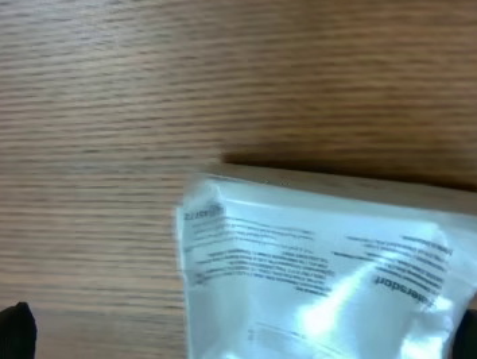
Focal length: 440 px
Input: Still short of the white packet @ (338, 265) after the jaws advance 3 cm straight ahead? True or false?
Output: false
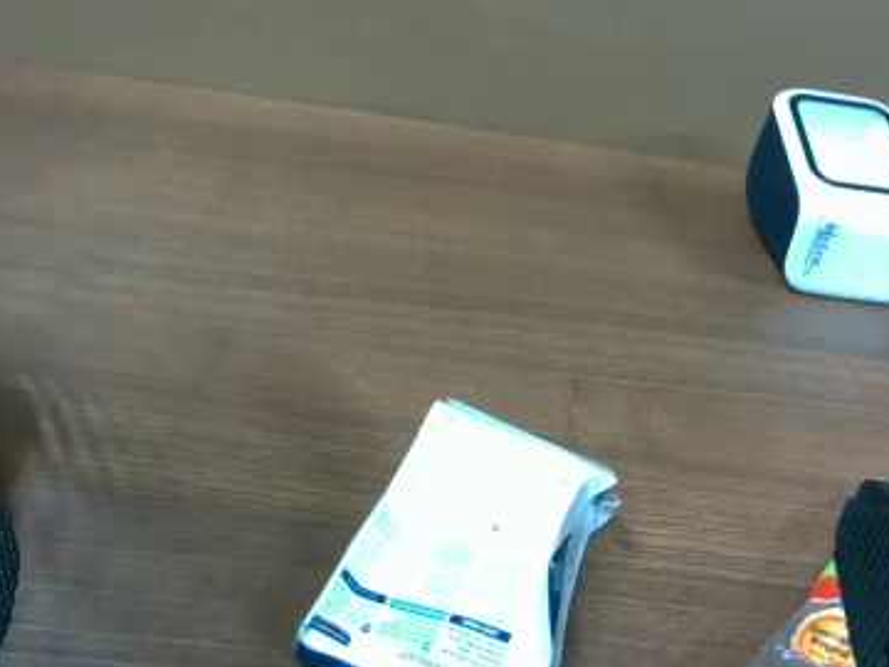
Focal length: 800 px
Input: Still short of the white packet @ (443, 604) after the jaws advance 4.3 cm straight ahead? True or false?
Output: true
